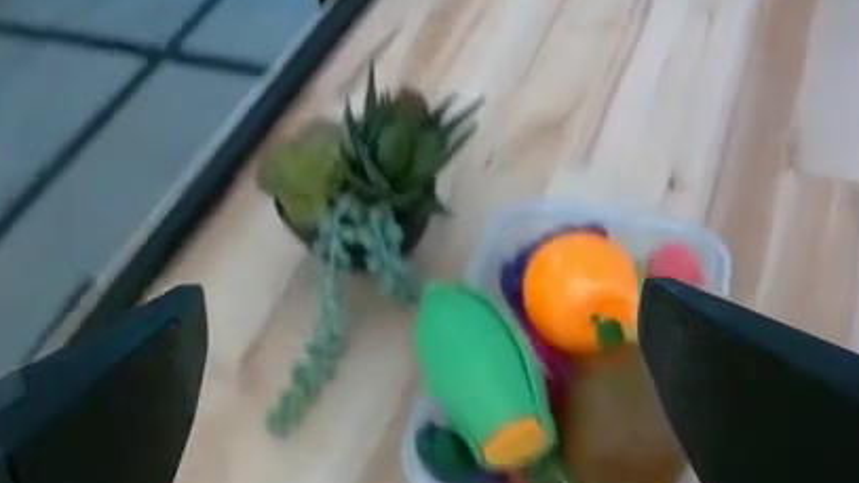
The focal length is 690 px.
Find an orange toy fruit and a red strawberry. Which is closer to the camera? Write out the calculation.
Orange toy fruit: at (583, 283), depth ≈ 29.9 cm
Red strawberry: at (672, 262), depth ≈ 33.3 cm
Depths: 29.9 < 33.3
Closer: orange toy fruit
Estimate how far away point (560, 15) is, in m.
0.570
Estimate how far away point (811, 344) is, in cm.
8.0
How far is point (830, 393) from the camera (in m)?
0.069
